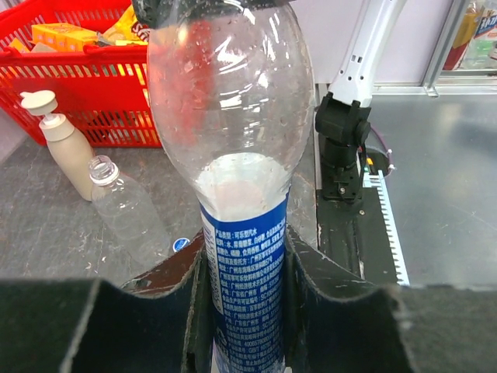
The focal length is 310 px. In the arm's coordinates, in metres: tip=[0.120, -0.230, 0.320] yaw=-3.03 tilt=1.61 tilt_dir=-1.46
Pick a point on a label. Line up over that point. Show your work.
Label: pixel (245, 250)
Where the gripper would land: (249, 227)
Error right in the image ≈ 0.004 m
Error up in the image ≈ -0.037 m
Image right, in the arm's axes = (cos(yaw), sin(yaw)) = (cos(-3.03), sin(-3.03)) = (-0.994, -0.111)
Image up, in the arm's axes = (-sin(yaw), cos(yaw)) = (0.111, -0.994)
Move = error right × image right + error up × image up = 0.004 × (-0.994, -0.111) + (-0.037) × (0.111, -0.994) = (-0.008, 0.036) m
New position = tip + move = (0.120, -0.230) + (-0.008, 0.036) = (0.112, -0.194) m
Distance to move = √((-0.008)² + 0.036²) = 0.037 m
Lined up before the move (within 0.02 m)? 0.037 ≥ 0.02, so no
